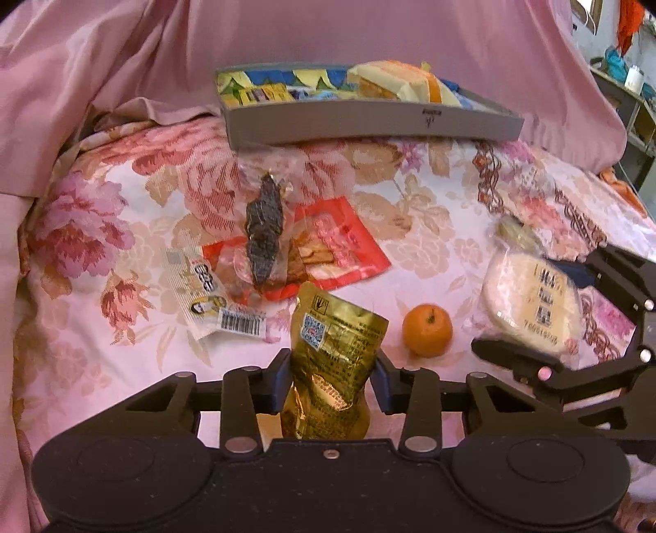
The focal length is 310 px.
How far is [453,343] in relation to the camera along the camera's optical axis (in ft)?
0.682

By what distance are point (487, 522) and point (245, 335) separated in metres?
0.174

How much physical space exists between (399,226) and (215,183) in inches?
6.46

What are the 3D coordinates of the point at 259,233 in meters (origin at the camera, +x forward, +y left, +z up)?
(0.201, 0.048, 0.034)

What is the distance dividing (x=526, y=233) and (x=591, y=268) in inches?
5.20

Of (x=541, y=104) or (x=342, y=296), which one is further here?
(x=541, y=104)

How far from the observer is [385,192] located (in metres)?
0.277

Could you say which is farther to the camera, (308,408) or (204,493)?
(308,408)

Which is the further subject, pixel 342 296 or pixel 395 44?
pixel 395 44

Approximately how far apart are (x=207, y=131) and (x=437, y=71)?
0.509 m

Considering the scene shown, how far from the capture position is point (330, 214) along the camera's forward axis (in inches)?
10.09

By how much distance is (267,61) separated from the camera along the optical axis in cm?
36.7

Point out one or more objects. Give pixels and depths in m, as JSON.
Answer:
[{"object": "red snack packet", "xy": [336, 245], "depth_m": 0.244}, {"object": "grey tray", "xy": [369, 122], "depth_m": 0.231}, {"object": "gold foil snack pouch", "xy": [336, 349], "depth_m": 0.128}, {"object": "barcode", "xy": [242, 323], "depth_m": 0.188}, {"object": "pink quilt", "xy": [286, 37], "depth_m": 0.352}]

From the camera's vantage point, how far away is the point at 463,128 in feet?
0.870

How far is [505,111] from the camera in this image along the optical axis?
0.302 meters

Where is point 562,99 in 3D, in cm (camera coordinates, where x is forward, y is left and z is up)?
(46.1, -54.1, 43.0)

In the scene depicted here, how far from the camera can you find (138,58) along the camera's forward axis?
23.1cm

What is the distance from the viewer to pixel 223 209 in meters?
0.226
